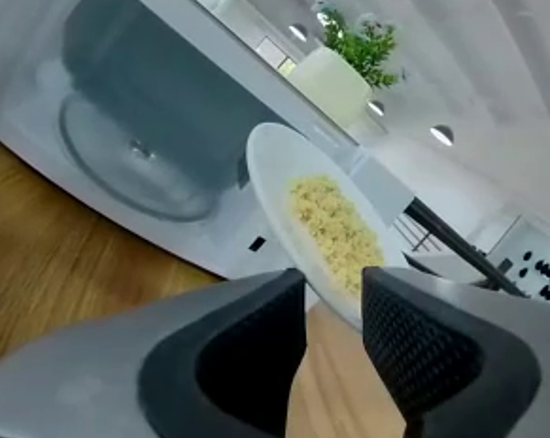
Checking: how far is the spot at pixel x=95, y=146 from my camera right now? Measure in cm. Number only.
32.6
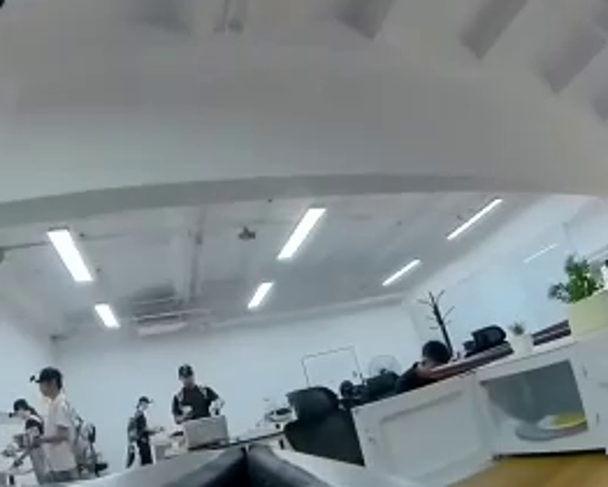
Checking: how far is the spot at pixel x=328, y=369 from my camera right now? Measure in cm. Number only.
510.3
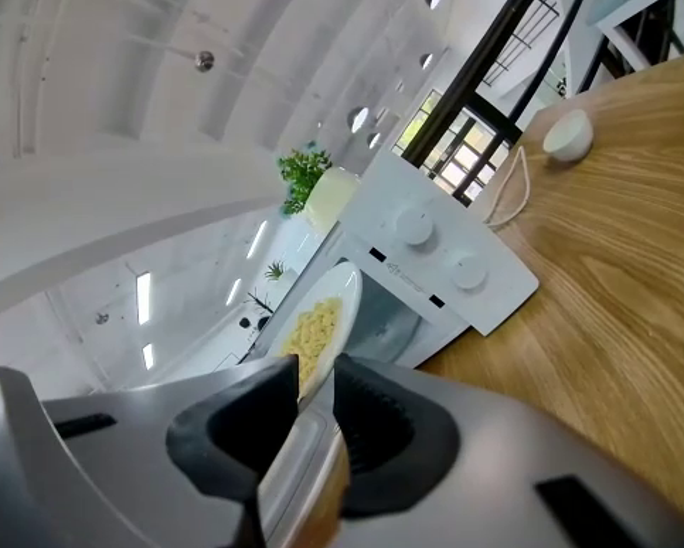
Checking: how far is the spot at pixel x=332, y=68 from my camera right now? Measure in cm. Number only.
307.7
